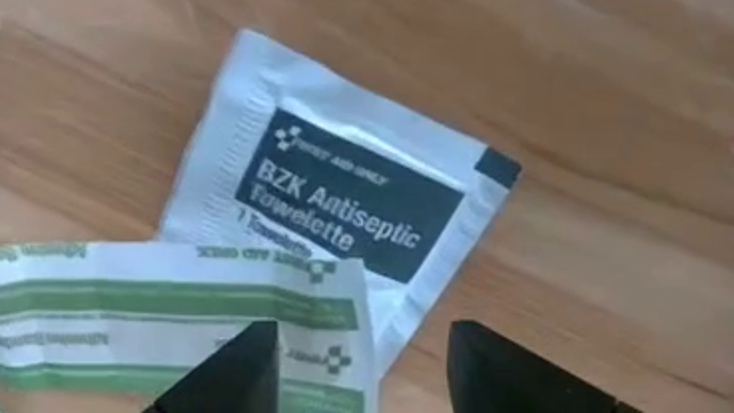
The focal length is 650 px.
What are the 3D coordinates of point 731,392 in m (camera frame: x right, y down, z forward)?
(0.068, 0.035, 0.126)

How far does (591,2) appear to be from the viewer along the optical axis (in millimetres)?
101

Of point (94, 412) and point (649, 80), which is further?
point (94, 412)

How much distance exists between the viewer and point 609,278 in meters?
0.118

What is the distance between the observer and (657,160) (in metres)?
0.110

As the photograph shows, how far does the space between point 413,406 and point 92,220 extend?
7.3 cm

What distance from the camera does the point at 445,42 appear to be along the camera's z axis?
0.104 meters

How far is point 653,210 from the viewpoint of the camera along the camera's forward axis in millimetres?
113

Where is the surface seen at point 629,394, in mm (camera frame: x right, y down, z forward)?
(50, 36, 127)

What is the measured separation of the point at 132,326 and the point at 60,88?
0.157ft

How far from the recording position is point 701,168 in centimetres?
11.0

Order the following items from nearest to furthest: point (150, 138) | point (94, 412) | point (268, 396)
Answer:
point (268, 396) < point (150, 138) < point (94, 412)

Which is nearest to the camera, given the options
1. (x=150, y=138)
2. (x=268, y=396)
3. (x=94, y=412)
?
(x=268, y=396)

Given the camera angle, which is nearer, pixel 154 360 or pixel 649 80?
pixel 649 80

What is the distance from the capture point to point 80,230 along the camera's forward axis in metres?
0.119

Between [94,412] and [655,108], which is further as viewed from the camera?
[94,412]

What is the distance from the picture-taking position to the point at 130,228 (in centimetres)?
11.8

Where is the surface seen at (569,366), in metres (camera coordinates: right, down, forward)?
(0.038, 0.030, 0.125)

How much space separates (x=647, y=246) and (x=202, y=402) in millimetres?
81

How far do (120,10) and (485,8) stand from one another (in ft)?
0.190

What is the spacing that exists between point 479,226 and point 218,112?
4.9cm

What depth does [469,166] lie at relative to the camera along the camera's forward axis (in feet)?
0.364
